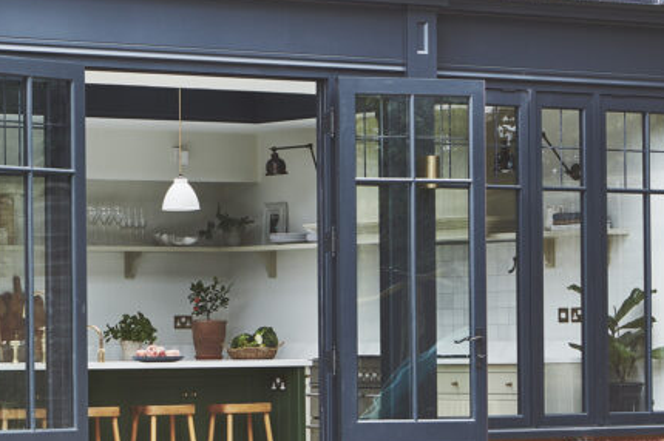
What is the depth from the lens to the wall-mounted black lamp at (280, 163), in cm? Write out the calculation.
Opposite edges: (265, 166), (318, 161)
Real span parallel to the image plane ≈ 39.0 cm
Apparent span = √((318 - 265)² + (166 - 161)²) = 53 px
Focal length ≈ 1860 px
Distance = focal length · real span / apparent span = 1860 · 39.0 / 53 = 1368.7 cm
